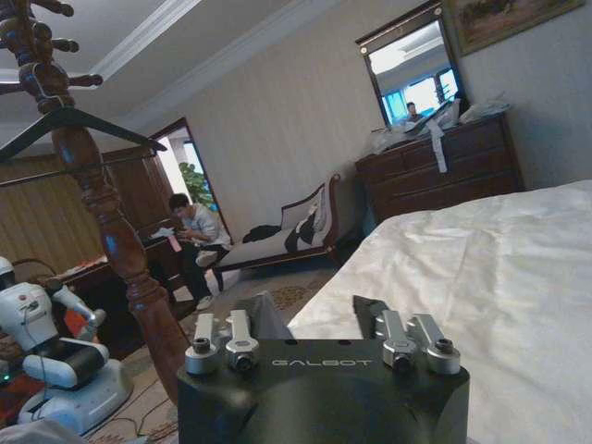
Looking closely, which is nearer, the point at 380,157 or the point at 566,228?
the point at 566,228

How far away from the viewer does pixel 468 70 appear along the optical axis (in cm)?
294.8

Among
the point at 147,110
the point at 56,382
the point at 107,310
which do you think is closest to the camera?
the point at 56,382

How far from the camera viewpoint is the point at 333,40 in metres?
3.415

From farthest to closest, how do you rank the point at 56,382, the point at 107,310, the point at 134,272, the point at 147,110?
the point at 147,110 → the point at 107,310 → the point at 56,382 → the point at 134,272

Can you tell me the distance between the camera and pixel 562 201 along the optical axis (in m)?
1.125

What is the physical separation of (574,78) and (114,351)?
4.126 metres

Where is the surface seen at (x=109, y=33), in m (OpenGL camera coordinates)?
(-1.579, 1.665, -3.114)

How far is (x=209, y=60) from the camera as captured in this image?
411.9 centimetres

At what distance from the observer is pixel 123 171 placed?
15.467 ft

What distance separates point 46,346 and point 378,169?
2682mm

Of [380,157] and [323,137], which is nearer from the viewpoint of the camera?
[380,157]

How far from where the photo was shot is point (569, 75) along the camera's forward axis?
2649 millimetres

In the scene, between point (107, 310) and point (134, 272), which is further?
point (107, 310)

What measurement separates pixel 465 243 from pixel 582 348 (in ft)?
1.874

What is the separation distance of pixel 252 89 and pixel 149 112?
1730mm

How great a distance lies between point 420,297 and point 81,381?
6.608 ft

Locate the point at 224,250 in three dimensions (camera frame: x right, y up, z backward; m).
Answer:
(-0.731, -0.274, -3.953)

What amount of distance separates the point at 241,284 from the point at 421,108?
256.2cm

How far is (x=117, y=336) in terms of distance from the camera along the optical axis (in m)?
3.000

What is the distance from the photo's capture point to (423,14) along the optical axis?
9.721ft

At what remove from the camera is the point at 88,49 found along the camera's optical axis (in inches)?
127.08

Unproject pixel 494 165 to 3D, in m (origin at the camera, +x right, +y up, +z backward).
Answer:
(1.491, 0.442, -2.641)
